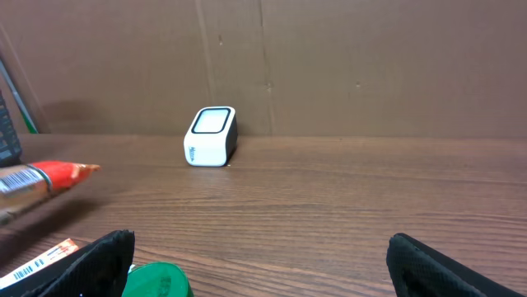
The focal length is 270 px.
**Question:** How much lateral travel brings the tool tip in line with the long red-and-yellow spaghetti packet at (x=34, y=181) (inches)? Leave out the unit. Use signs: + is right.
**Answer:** -11.8

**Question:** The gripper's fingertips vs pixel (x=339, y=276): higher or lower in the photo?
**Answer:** higher

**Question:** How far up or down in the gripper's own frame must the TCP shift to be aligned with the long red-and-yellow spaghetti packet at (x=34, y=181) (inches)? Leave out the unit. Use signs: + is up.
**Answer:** -4.5

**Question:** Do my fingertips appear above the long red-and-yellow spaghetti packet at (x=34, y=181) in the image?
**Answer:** no

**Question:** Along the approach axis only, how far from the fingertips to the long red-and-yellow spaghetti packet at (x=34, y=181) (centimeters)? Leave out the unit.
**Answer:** 22.3

